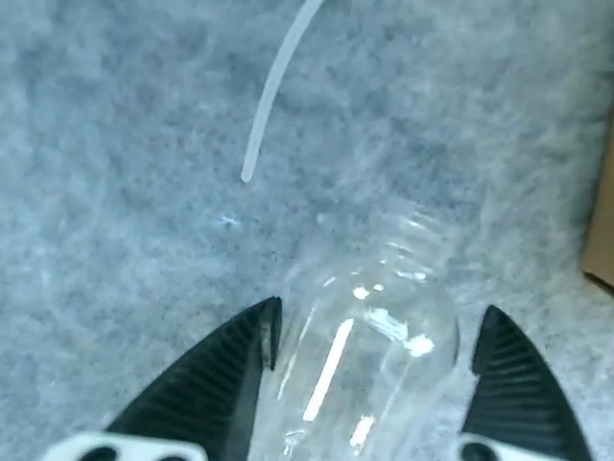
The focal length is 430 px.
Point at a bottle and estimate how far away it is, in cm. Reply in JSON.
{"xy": [369, 348], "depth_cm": 13.6}
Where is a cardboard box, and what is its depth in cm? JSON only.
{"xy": [598, 264], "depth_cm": 12.3}
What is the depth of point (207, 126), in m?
0.115
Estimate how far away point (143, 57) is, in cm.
11.0
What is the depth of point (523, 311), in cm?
13.5
